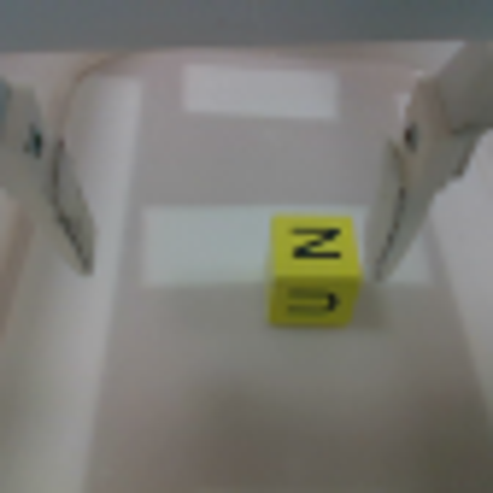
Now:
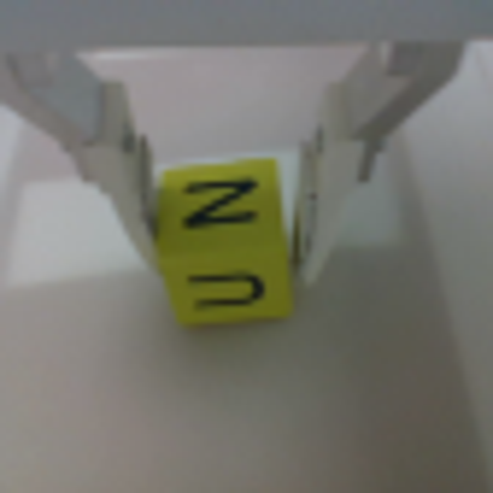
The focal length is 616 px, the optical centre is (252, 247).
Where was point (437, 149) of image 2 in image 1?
[453, 225]
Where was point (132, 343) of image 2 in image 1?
[250, 342]
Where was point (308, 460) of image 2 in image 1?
[382, 430]
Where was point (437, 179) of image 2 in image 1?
[454, 247]
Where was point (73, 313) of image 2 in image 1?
[203, 317]
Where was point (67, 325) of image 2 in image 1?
[200, 325]
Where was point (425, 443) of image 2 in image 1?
[457, 424]
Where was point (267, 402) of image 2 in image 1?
[351, 390]
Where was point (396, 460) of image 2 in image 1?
[439, 434]
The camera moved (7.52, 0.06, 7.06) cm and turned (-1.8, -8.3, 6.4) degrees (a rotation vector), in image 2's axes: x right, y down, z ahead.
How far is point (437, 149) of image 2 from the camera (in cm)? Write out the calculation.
Match in image 1: (453, 225)
Lens distortion: small
With the camera's turn undone = (453, 225) rotated by (1.8, 8.3, -6.4) degrees = (553, 175)
Disparity in x = 553 - 437 = 116 px
Pixels from centre = 553 - 252 = 301 px
Depth = (focal length * move right - pixels from centre * move ahead) / disparity = (616 * 7.52 - 301 * 7.06) / 116 = (4632.32 - 2125.06) / 116 = 2507.26 / 116 = 21.6 cm
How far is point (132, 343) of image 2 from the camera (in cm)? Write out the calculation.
Match in image 1: (250, 342)
Lens distortion: small
With the camera's turn undone = (250, 342) rotated by (1.8, 8.3, -6.4) degrees = (349, 318)
Disparity in x = 349 - 132 = 217 px
Pixels from centre = 349 - 252 = 97 px
Depth = (focal length * move right - pixels from centre * move ahead) / disparity = (616 * 7.52 - 97 * 7.06) / 217 = (4632.32 - 684.82) / 217 = 3947.5 / 217 = 18.2 cm
